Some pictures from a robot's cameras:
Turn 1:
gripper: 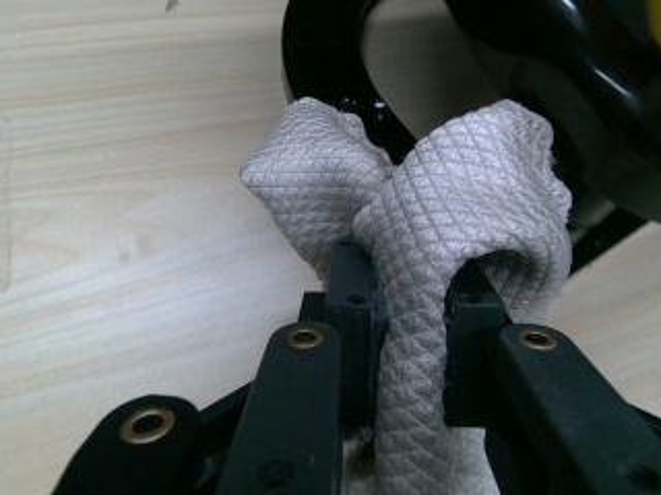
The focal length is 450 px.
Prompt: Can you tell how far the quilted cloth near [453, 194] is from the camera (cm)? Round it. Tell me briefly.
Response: Close to 8 centimetres.

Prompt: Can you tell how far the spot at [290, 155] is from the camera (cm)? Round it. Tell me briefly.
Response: I'd say 11 centimetres.

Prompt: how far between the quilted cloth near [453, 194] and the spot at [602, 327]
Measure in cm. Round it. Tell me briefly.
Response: I'd say 13 centimetres.

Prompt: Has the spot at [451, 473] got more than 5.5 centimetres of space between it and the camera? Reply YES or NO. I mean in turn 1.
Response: YES.

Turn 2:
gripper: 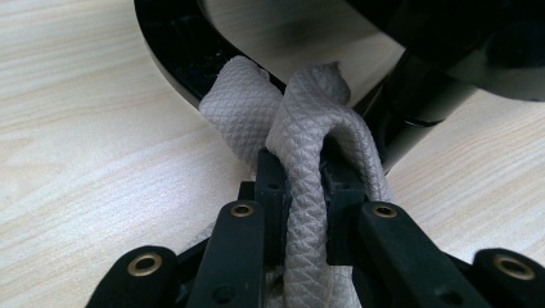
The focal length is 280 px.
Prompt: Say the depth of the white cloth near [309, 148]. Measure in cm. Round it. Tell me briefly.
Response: I'd estimate 8 centimetres.

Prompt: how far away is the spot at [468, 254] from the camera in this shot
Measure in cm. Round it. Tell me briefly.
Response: 13 centimetres from the camera.

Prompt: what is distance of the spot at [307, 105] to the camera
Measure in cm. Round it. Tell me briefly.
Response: Its depth is about 9 centimetres.

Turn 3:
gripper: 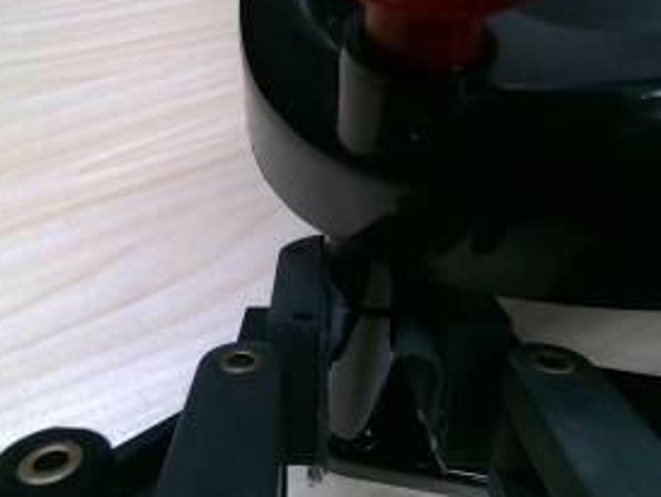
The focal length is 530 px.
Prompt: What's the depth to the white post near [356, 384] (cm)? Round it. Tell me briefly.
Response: 10 centimetres, roughly.

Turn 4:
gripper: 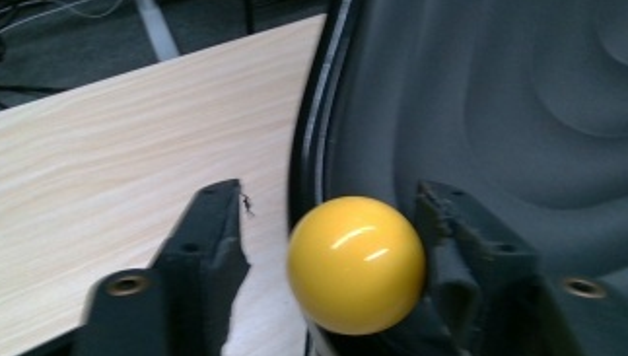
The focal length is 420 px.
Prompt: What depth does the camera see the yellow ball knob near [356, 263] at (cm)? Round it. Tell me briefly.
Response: I'd estimate 9 centimetres.

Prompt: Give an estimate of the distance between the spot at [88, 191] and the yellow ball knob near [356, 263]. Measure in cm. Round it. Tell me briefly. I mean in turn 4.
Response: Close to 25 centimetres.

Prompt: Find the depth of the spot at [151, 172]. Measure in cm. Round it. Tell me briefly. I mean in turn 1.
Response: 20 centimetres, roughly.

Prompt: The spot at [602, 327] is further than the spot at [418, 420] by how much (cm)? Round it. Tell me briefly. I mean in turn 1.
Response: 10 centimetres.

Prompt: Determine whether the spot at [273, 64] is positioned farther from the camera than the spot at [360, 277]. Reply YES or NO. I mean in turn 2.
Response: YES.

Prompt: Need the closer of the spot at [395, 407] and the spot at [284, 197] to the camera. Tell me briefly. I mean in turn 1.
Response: That's the spot at [395, 407].

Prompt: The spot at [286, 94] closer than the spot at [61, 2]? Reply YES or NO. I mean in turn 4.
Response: YES.

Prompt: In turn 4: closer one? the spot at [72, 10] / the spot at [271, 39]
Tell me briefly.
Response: Looks like the spot at [271, 39].

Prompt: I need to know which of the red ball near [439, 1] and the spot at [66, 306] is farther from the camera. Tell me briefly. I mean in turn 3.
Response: The spot at [66, 306] is the more distant one.

